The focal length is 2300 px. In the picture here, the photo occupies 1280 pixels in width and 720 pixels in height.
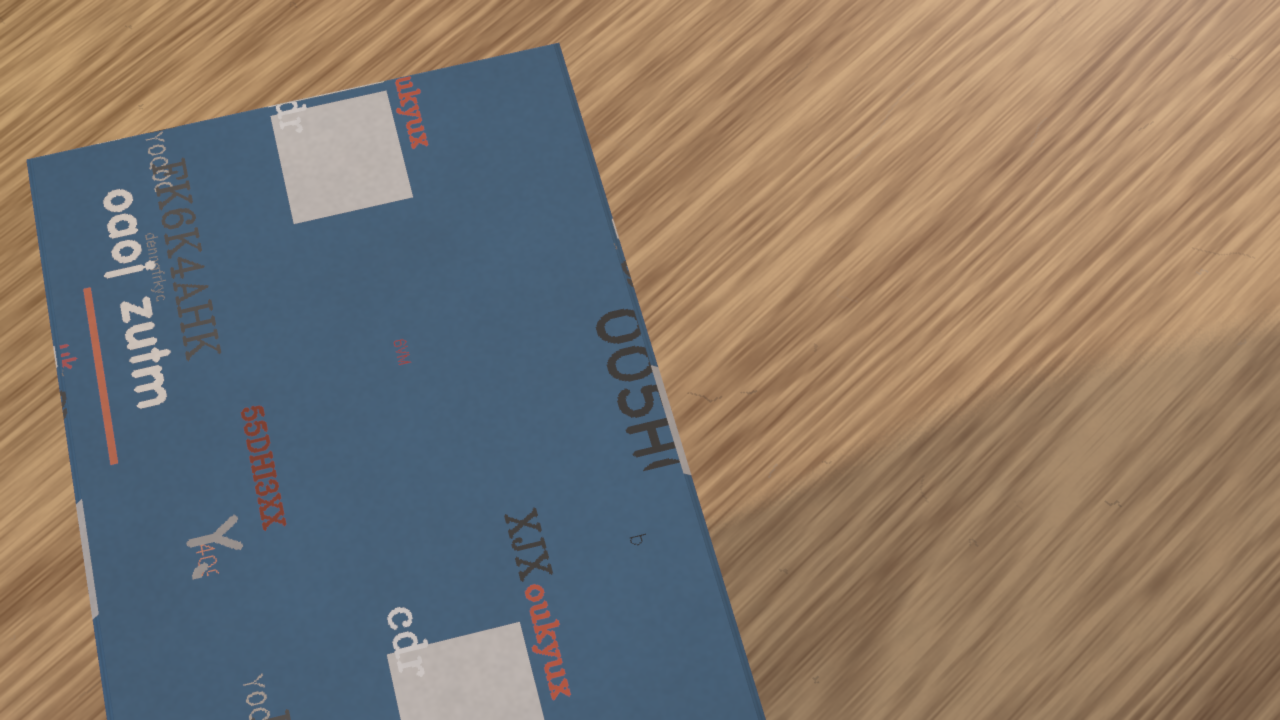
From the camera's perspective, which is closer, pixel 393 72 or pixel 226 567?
pixel 226 567

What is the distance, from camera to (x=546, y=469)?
22.9 centimetres

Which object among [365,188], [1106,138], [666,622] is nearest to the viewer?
[666,622]

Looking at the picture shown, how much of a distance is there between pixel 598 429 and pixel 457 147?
0.04 meters

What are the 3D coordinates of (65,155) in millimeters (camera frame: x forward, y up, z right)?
(251, 22, -63)

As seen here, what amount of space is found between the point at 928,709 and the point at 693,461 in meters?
0.06

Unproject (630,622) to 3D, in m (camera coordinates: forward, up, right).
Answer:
(0.220, -0.025, -0.001)

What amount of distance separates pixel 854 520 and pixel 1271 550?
74 mm

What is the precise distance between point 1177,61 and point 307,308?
27.1 centimetres

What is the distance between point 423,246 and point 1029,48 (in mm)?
250

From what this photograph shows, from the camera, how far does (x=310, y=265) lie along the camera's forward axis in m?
0.24

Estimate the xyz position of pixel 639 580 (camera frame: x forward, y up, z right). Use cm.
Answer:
(22.2, -2.1, 0.0)

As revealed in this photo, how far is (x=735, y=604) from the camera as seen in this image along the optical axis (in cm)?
40.4

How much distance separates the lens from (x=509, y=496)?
0.23 meters

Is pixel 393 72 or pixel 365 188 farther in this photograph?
pixel 393 72

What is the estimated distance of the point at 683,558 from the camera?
0.22 metres

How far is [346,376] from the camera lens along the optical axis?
0.23m

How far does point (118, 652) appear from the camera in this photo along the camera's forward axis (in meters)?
0.22

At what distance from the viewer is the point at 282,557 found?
0.738 ft

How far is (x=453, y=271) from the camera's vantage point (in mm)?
242

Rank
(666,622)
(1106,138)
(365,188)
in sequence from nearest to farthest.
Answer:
(666,622), (365,188), (1106,138)

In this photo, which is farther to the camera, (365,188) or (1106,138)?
(1106,138)
